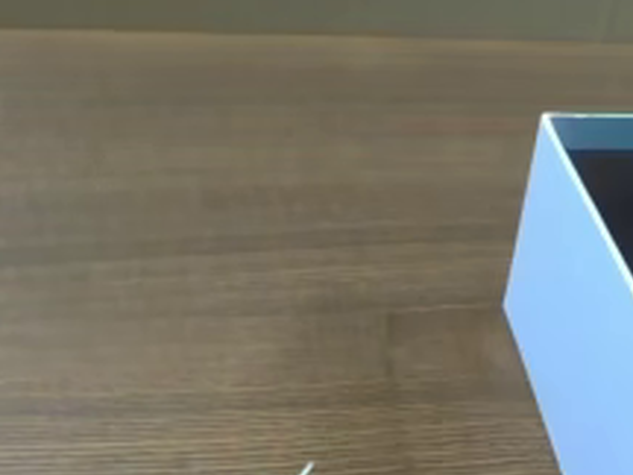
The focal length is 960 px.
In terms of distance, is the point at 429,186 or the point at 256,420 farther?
the point at 429,186

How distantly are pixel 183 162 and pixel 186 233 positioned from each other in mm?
59

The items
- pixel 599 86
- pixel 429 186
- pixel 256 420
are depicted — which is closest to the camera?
pixel 256 420

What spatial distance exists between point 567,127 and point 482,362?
0.097 m

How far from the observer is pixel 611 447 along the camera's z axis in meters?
0.286

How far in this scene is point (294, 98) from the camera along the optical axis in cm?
54.5

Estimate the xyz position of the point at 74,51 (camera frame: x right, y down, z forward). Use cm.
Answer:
(-14.4, -11.3, 57.9)

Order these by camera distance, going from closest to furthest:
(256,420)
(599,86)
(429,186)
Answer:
(256,420), (429,186), (599,86)

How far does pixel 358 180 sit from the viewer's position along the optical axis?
0.476 m

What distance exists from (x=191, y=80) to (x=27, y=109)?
0.308 ft

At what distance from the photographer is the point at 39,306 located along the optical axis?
0.389 m

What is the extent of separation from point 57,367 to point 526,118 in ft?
0.992

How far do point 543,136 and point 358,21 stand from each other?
11.94 inches

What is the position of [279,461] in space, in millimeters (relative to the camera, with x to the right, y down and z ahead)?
(-11, 74, 328)

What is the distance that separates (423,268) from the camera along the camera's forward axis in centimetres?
41.9

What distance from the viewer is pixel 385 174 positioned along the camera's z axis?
0.483m

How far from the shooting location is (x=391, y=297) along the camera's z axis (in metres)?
0.403

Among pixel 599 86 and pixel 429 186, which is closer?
pixel 429 186

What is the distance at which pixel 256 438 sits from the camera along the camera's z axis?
33.7 centimetres

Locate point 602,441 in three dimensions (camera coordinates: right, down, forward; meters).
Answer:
(0.089, 0.063, 0.294)

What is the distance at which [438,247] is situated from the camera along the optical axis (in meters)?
0.432

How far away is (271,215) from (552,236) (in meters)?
0.155

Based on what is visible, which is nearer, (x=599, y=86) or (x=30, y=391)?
(x=30, y=391)
